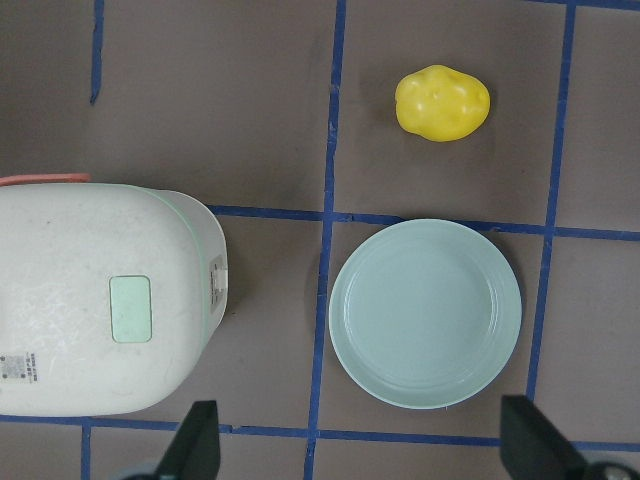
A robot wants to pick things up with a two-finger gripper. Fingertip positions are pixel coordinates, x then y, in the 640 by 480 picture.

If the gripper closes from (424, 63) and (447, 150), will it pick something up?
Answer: Yes

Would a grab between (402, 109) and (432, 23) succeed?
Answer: No

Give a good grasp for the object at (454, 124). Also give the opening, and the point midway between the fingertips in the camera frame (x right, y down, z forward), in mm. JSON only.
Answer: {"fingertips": [[424, 150], [450, 64]], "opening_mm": 89, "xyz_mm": [113, -131, 466]}

